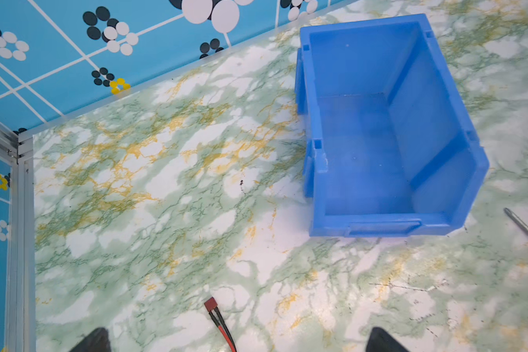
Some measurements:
If the robot kept only the left half of the image, would the bright blue rectangular plastic bin located at (396,166) still be visible? Return JSON. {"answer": "no"}
Which side of the image is free of the bright blue rectangular plastic bin located at (396,166), right or left? Return JSON. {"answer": "left"}
